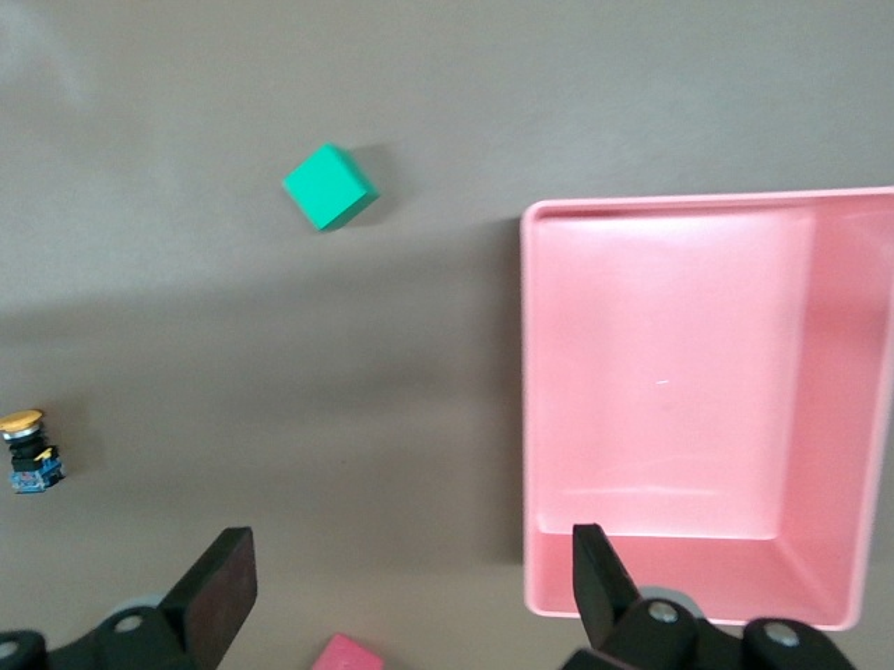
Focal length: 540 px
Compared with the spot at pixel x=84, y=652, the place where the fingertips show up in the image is higher.
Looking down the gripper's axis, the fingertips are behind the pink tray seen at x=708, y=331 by 296 millimetres.
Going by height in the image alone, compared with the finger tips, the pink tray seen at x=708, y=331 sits higher.
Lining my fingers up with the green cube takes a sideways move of 81 millimetres to the left.
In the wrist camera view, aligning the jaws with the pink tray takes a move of 233 millimetres to the right and 30 millimetres up.
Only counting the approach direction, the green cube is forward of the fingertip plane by 272 millimetres.
